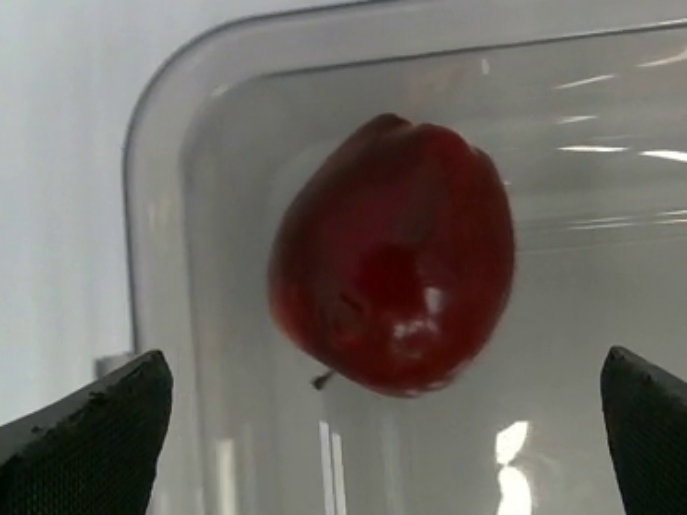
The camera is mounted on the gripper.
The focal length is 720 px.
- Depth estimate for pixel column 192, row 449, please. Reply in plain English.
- Looking through the camera, pixel column 192, row 449 is about 20.9 centimetres away.
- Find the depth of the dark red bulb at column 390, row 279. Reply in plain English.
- The distance from the camera to the dark red bulb at column 390, row 279 is 20.5 centimetres.
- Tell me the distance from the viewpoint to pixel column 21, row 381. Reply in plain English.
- Pixel column 21, row 381 is at a depth of 29.1 centimetres.
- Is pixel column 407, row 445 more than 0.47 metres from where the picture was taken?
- No
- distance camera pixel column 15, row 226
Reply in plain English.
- Seen from the camera, pixel column 15, row 226 lies at a depth of 29.5 centimetres.
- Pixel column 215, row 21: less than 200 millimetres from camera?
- No
